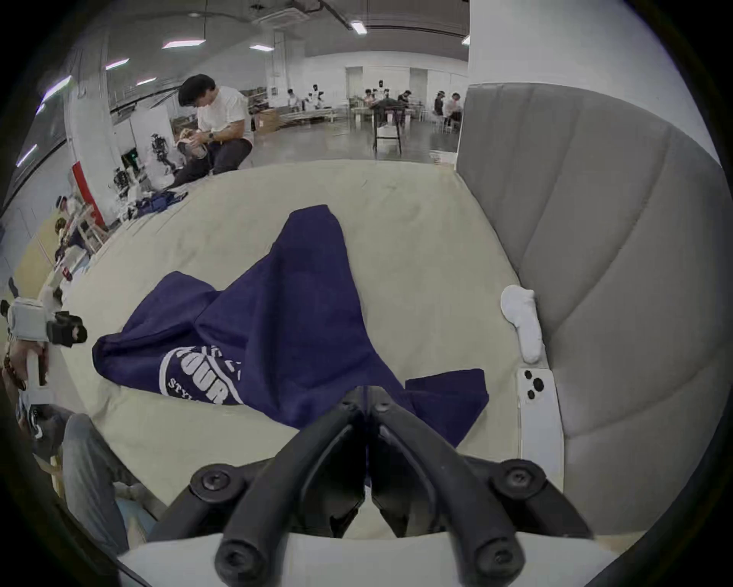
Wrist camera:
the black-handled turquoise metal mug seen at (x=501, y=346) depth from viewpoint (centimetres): Can't see any black-handled turquoise metal mug.
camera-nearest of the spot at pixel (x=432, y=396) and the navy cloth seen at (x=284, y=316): spot at pixel (x=432, y=396)
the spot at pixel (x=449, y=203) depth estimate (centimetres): 55.8
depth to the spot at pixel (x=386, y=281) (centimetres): 36.3
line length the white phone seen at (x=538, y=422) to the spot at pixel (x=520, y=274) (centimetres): 27.5
